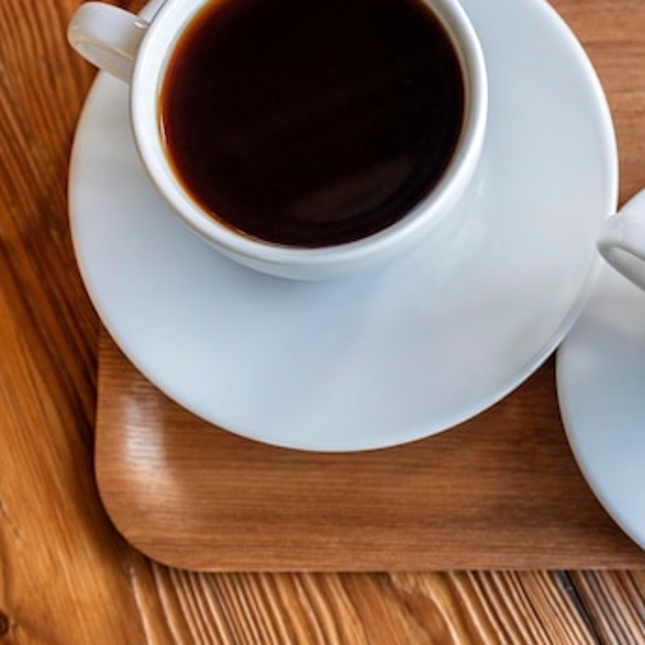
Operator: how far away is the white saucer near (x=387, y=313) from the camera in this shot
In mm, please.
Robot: 478
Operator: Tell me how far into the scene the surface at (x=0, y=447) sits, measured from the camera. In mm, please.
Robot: 519
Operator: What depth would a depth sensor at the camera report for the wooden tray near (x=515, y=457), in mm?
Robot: 507
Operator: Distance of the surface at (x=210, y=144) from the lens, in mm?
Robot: 461
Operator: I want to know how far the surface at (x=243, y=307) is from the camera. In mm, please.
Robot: 476
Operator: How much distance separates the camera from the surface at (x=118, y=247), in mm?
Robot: 474
